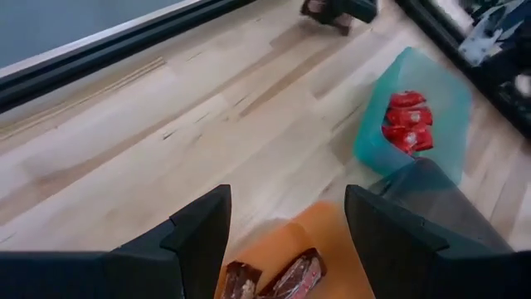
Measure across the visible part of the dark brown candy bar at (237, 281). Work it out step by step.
Real size ≈ 3.0 cm
Opposite edges: (225, 279), (255, 284)
Size in pixels = sqrt((255 - 225)^2 + (284 - 279)^2) = 30 px
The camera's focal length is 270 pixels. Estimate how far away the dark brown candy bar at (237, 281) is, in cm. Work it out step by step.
Depth = focal length * real size / size in pixels = 270 * 3.0 / 30 = 27.0 cm
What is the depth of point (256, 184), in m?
0.32
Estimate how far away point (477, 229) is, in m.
0.31
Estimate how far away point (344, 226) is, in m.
0.26
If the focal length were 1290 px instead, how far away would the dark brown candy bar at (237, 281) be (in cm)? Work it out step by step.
Depth = focal length * real size / size in pixels = 1290 * 3.0 / 30 = 129.0 cm
